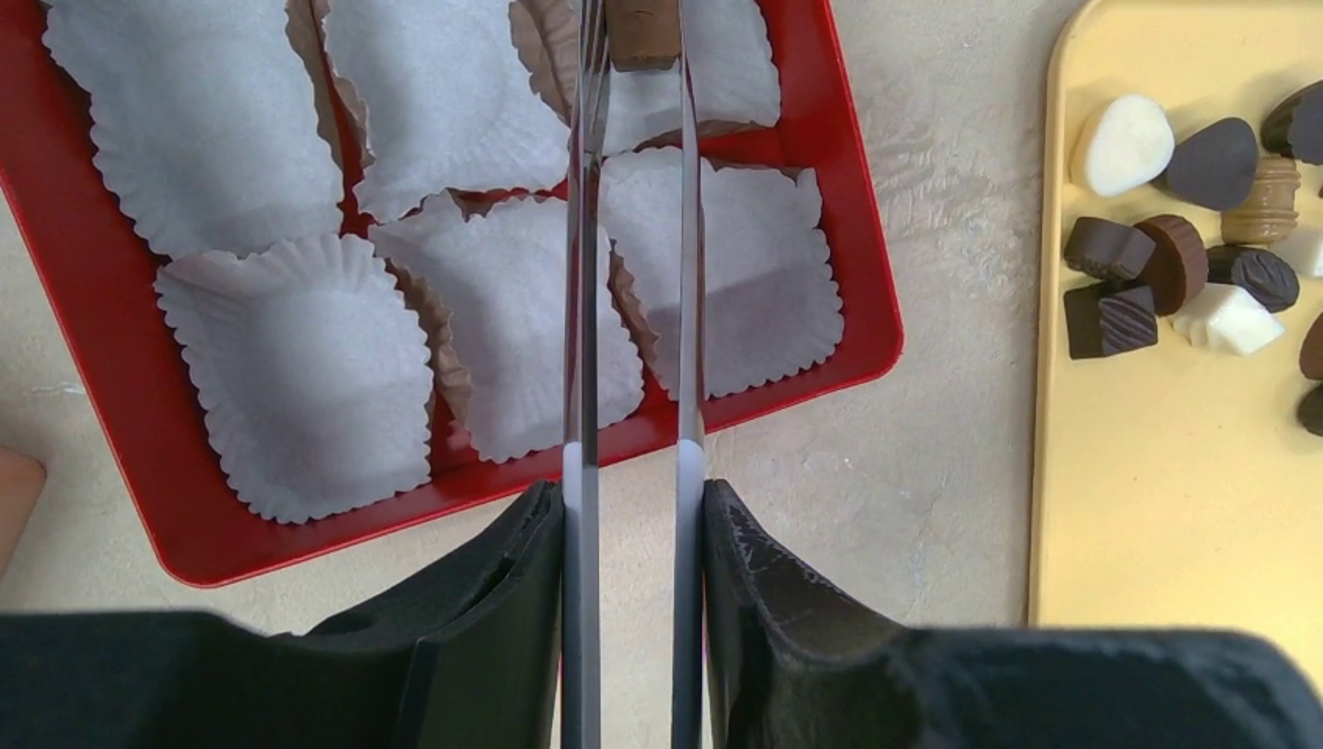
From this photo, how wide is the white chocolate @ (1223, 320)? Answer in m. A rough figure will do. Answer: 0.03 metres
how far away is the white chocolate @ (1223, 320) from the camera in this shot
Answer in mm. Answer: 235 millimetres
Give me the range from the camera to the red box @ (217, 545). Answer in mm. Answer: 179 millimetres
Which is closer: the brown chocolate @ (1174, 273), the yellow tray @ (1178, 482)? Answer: The brown chocolate
